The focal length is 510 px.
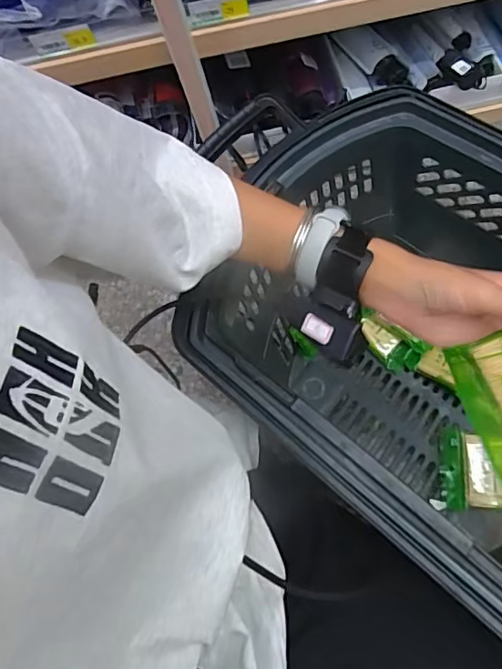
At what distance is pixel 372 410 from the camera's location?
2.491 feet

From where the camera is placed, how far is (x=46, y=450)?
205mm

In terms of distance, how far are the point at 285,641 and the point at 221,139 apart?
0.449 metres

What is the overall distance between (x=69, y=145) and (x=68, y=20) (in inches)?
19.36

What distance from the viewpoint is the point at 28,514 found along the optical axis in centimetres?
20.3

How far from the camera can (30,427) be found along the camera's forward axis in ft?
0.657

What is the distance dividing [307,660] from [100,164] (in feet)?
1.304

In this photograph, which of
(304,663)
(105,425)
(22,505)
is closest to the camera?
(22,505)

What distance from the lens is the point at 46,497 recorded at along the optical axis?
20.7cm

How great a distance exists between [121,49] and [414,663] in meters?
0.721

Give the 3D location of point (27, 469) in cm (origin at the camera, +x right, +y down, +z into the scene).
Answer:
(-7.4, 4.0, 20.1)

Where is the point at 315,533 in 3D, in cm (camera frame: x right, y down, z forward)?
(6.1, 15.7, 49.2)

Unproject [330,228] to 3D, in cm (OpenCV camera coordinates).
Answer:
(6.1, -8.5, 36.9)

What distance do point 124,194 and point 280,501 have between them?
31.3 centimetres

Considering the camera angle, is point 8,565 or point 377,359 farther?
point 377,359

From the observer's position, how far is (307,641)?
1.497 ft

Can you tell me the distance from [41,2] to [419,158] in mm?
491

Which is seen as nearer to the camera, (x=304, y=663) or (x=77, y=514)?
(x=77, y=514)

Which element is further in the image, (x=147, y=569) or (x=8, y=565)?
(x=147, y=569)

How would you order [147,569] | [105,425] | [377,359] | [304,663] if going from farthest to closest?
[377,359] > [304,663] > [147,569] > [105,425]

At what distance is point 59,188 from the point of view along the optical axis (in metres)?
0.247

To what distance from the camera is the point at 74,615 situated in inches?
9.80

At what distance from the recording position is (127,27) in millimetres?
620
